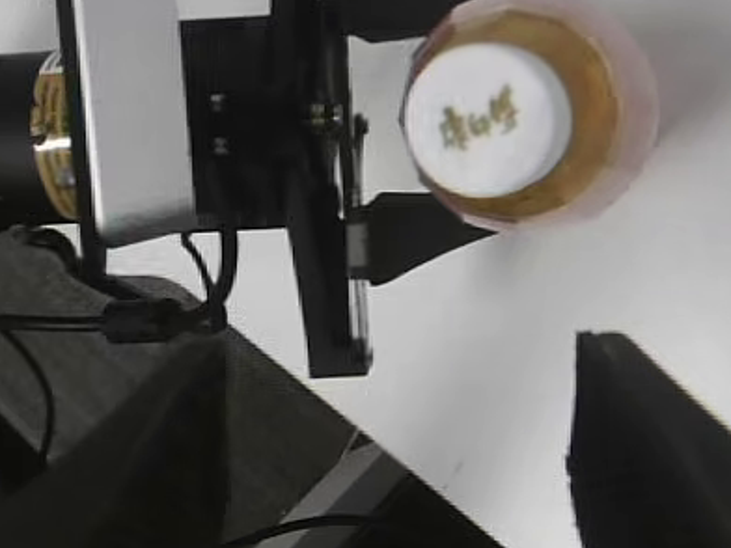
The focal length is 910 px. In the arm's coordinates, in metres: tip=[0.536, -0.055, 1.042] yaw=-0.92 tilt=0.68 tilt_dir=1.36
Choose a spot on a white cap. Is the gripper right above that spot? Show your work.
White cap: pixel (489, 116)
Going straight down, the gripper lands at: (705, 319)
Gap right in the picture ≈ -0.012 m
Gap up in the picture ≈ 0.050 m
Picture right, in the arm's axes = (cos(yaw), sin(yaw)) = (cos(-0.92), sin(-0.92)) = (0.606, -0.796)
Picture up, in the arm's axes = (-sin(yaw), cos(yaw)) = (0.796, 0.606)
Move = gap right × picture right + gap up × picture up = -0.012 × (0.606, -0.796) + 0.050 × (0.796, 0.606) = (0.033, 0.040) m
Goal = tip + move = (0.536, -0.055) + (0.033, 0.040) = (0.569, -0.015) m
Distance to move = √(0.033² + 0.040²) = 0.052 m
Lined up (within 0.02 m)? 0.052 ≥ 0.02, so no
